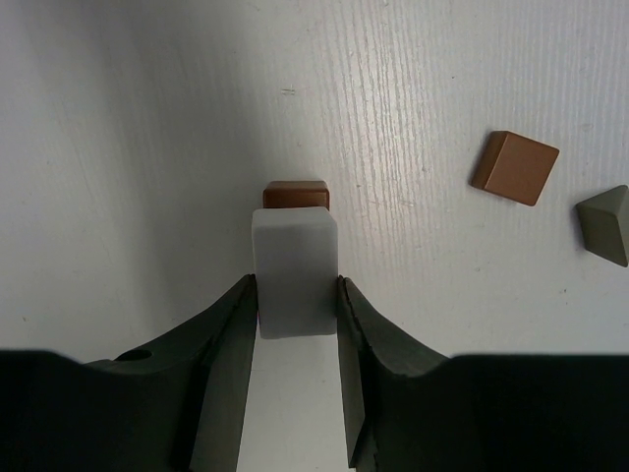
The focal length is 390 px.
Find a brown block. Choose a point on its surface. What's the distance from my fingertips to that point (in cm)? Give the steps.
Where the fingertips would meet: pixel (298, 284), depth: about 14.9 cm
Brown block: pixel (516, 164), depth: about 18.5 cm
Forward = object depth - fingertip depth = 18.5 - 14.9 = 3.6 cm
Right of the fingertips: about 10.4 cm
Down from the fingertips: about -5.4 cm
Distance = sqrt(forward^2 + right^2 + down^2) = sqrt(3.6^2 + 10.4^2 + (-5.4)^2) = 12.3 cm
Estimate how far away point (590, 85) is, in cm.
18.9
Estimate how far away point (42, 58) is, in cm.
17.9
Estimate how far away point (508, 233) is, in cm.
20.9
